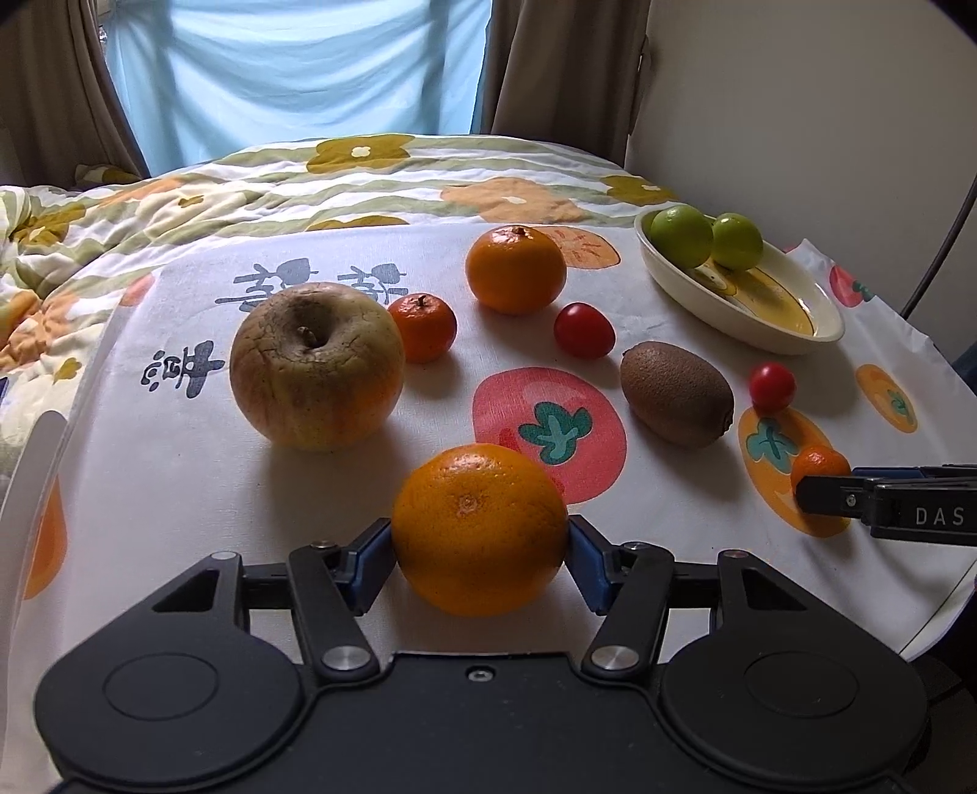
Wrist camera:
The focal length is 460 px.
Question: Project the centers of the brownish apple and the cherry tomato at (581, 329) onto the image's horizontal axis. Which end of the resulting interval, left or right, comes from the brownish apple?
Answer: Left

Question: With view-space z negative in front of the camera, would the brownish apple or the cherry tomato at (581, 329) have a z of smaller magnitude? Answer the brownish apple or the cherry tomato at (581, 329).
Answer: The brownish apple

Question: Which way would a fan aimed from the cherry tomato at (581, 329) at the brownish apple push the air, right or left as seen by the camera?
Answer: Left

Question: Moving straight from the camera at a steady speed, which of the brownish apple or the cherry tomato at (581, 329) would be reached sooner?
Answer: The brownish apple

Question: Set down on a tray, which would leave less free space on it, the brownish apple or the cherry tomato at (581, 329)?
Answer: The brownish apple

